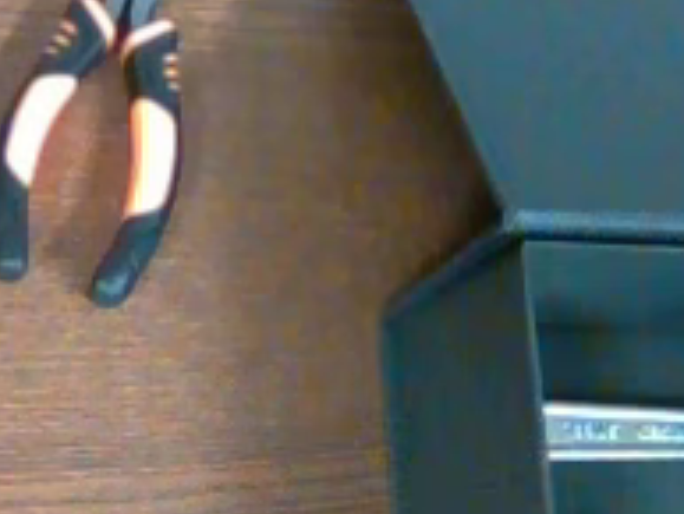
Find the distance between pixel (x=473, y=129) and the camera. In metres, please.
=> Maybe 0.31 m.
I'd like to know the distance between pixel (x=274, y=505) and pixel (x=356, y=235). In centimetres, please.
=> My estimate is 9 cm.
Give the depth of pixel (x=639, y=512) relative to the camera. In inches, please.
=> Roughly 15 in from the viewpoint.
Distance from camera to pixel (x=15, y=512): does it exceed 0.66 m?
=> No.
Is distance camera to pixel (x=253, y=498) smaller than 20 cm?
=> No.
